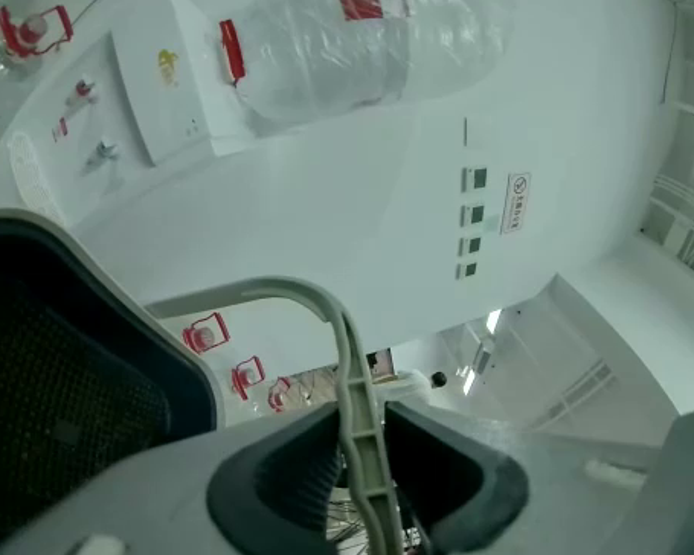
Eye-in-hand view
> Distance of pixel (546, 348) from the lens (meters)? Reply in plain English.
In camera coordinates, pixel (546, 348) has a depth of 2.237 meters.
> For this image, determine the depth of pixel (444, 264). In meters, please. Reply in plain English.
Measured from the camera, pixel (444, 264) is 0.837 meters away.
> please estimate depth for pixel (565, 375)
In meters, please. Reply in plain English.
Pixel (565, 375) sits 1.968 meters from the camera.
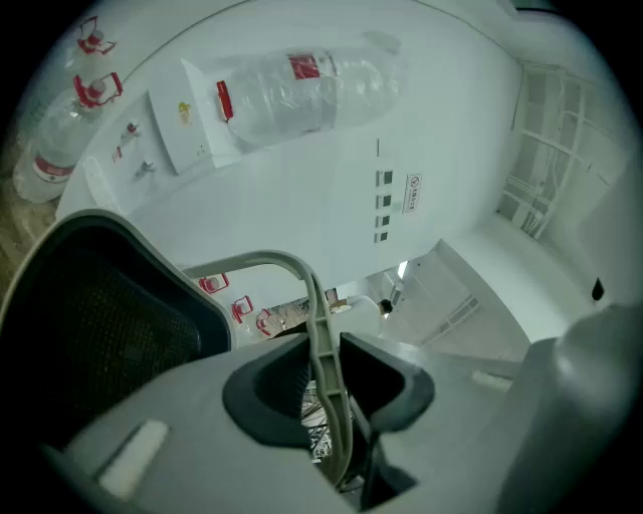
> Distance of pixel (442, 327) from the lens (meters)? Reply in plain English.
In camera coordinates, pixel (442, 327) has a depth of 2.543 meters.
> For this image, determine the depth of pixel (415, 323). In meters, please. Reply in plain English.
Measured from the camera, pixel (415, 323) is 3.437 meters away.
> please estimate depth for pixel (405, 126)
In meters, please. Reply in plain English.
Pixel (405, 126) sits 0.515 meters from the camera.
